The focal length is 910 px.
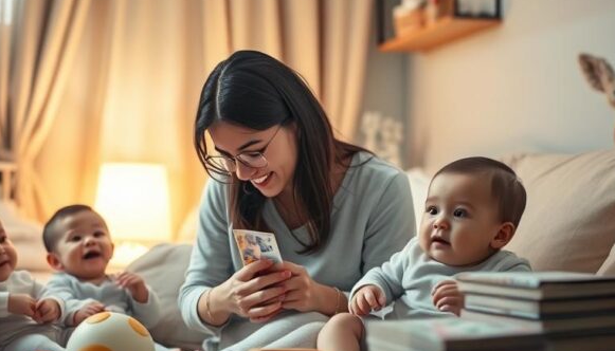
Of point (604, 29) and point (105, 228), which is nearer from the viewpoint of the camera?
point (105, 228)

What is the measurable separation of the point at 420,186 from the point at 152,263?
797mm

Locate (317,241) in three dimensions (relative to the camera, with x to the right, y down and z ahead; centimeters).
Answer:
(2, 13, 186)

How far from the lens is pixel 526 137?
3.19 meters

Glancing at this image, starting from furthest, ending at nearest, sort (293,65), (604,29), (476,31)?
(293,65), (476,31), (604,29)

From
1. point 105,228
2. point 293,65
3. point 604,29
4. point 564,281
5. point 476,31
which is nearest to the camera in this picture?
point 564,281

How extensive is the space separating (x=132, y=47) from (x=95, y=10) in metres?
0.25

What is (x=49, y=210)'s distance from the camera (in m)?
4.01

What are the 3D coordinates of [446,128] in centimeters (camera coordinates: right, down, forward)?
(59, -20, 392)

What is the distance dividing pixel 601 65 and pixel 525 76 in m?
0.64

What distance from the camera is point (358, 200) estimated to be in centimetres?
188

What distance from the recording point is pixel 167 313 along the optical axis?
2263mm

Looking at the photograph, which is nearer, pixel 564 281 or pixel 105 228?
pixel 564 281

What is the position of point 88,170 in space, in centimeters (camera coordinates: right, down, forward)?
(-100, -2, 411)

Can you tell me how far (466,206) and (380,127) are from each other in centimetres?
262

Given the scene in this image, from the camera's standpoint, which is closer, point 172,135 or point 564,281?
point 564,281

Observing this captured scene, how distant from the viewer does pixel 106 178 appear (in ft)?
12.2

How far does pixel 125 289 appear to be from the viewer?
2.19 meters

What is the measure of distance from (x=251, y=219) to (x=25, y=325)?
1.85ft

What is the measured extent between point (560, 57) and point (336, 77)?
1.42 metres

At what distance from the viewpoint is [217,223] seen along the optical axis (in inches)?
76.3

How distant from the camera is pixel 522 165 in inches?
93.7

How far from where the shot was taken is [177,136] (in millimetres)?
4128
